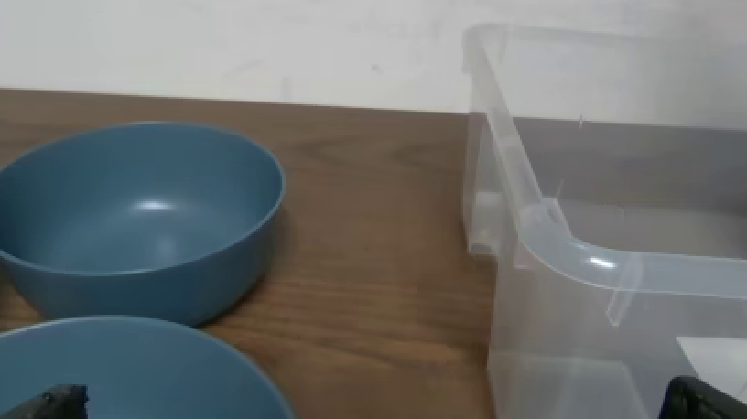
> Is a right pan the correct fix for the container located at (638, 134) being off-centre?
yes
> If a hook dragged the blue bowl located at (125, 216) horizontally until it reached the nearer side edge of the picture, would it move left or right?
left
